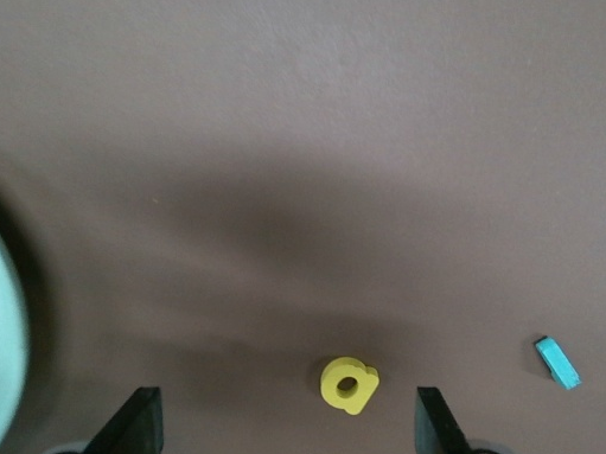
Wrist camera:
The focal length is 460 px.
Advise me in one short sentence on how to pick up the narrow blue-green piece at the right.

Pinch it gently across its narrow sides so it doesn't get squashed or slip away.

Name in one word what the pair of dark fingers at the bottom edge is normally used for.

Gripping

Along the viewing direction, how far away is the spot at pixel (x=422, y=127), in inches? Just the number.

7.9

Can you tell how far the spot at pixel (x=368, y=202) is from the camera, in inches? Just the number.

8.2

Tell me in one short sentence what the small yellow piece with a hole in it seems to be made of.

It seems to be made of soft foam.

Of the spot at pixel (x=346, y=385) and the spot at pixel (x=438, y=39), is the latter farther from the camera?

no

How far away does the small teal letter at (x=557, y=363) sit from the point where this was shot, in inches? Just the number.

8.6

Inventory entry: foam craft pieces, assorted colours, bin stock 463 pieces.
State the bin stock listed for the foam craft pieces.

463 pieces

